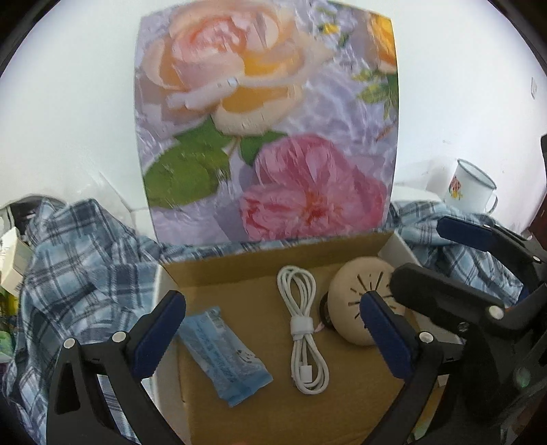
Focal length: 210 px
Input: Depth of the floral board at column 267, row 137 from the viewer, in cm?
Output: 19.3cm.
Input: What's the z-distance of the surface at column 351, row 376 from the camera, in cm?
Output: 13.8cm.
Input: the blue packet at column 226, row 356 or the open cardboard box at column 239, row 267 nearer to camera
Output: The blue packet.
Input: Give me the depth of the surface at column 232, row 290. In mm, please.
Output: 191mm.
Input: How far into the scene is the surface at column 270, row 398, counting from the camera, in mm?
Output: 126mm.
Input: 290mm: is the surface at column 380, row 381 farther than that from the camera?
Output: No.
